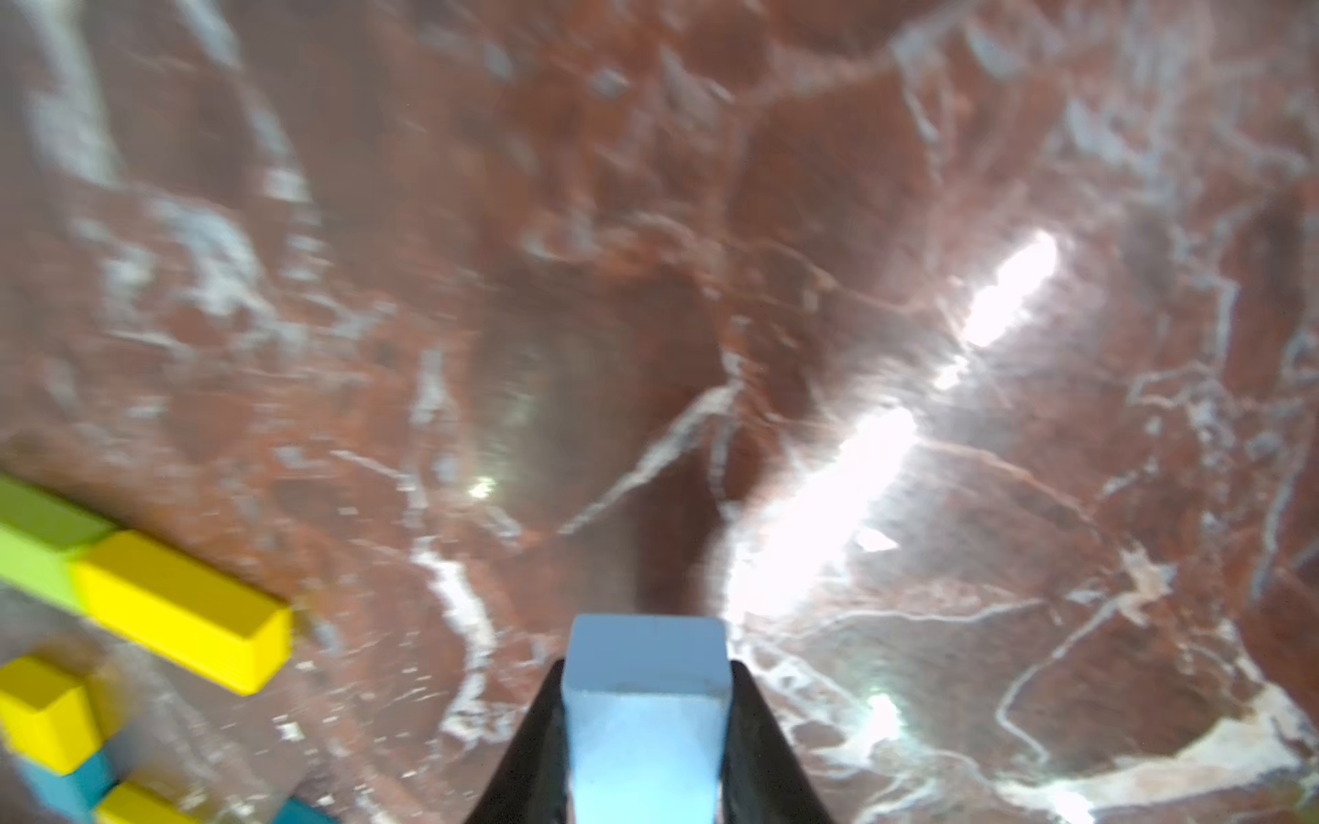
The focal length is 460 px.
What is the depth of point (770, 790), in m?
0.064
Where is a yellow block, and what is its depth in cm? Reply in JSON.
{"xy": [148, 593], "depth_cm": 14.5}
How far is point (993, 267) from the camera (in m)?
0.077
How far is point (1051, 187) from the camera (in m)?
0.071
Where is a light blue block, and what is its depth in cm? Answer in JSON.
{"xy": [648, 676], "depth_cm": 7.7}
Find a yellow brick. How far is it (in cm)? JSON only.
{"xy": [134, 799], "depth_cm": 26.2}
